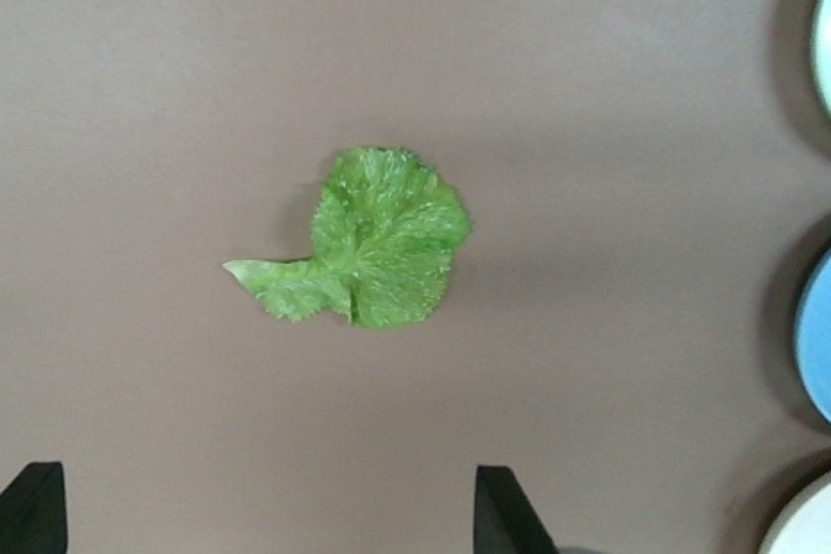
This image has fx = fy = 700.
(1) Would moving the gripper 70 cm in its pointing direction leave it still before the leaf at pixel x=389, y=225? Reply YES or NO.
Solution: NO
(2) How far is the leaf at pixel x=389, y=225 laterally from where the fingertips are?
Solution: 62 mm to the right
